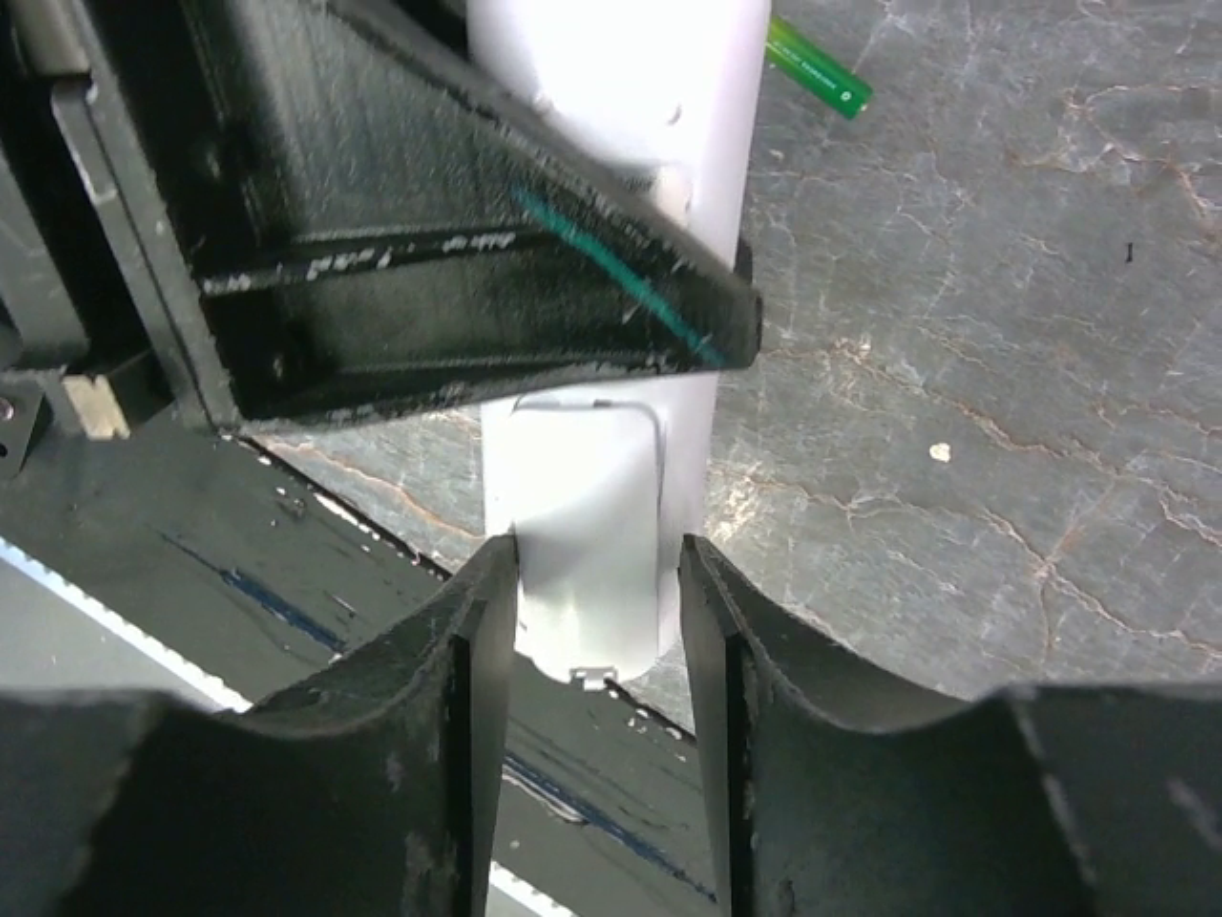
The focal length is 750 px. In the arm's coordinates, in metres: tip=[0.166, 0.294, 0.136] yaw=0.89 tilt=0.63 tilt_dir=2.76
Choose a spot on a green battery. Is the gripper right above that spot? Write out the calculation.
Green battery: pixel (791, 52)
Where the gripper would land: (596, 551)
Error right in the image ≈ 0.036 m
Error up in the image ≈ 0.111 m
Image right, in the arm's axes = (cos(yaw), sin(yaw)) = (cos(0.89), sin(0.89)) = (0.629, 0.777)
Image up, in the arm's axes = (-sin(yaw), cos(yaw)) = (-0.777, 0.629)
Move = error right × image right + error up × image up = 0.036 × (0.629, 0.777) + 0.111 × (-0.777, 0.629) = (-0.064, 0.098) m
New position = tip + move = (0.166, 0.294) + (-0.064, 0.098) = (0.102, 0.392) m
Distance to move = √((-0.064)² + 0.098²) = 0.117 m
Lined up (within 0.02 m)? 0.117 ≥ 0.02, so no
